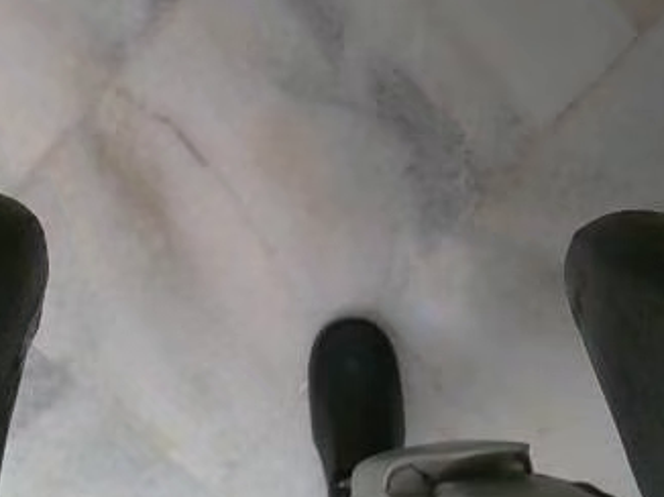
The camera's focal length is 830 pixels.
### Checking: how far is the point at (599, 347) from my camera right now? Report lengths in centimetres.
9.9 cm

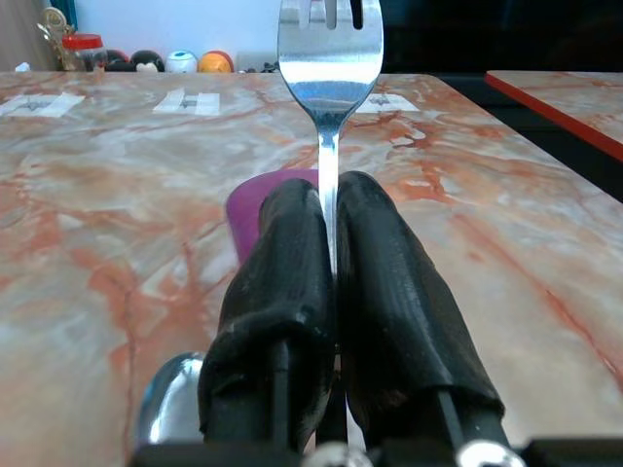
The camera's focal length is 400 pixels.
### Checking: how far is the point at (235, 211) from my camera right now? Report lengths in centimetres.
18.6 cm

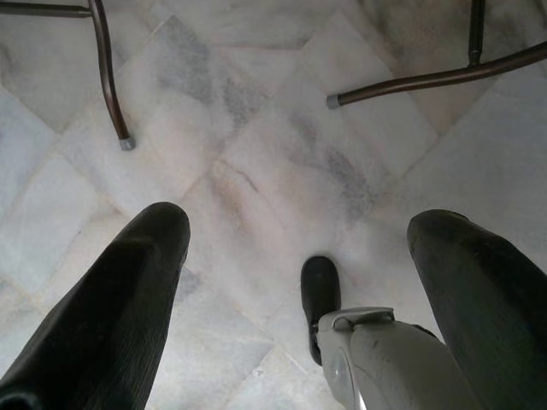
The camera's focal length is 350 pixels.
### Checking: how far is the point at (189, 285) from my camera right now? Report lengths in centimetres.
64.4 cm

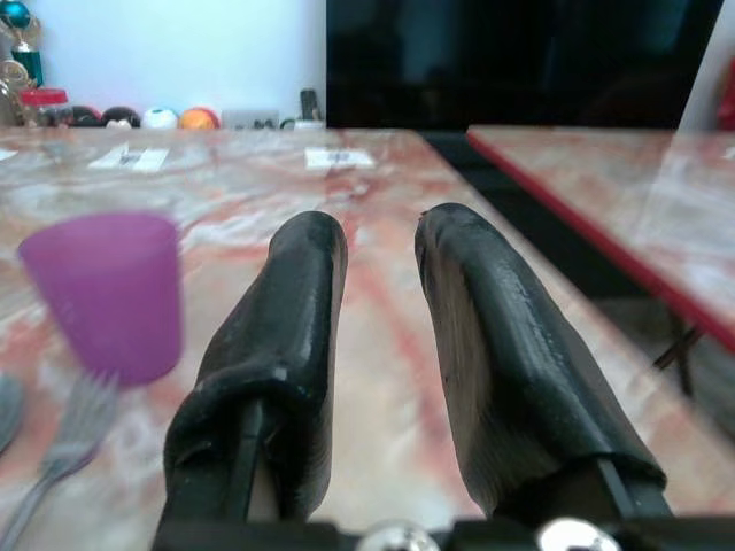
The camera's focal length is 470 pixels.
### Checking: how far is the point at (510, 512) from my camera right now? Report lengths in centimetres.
7.7 cm

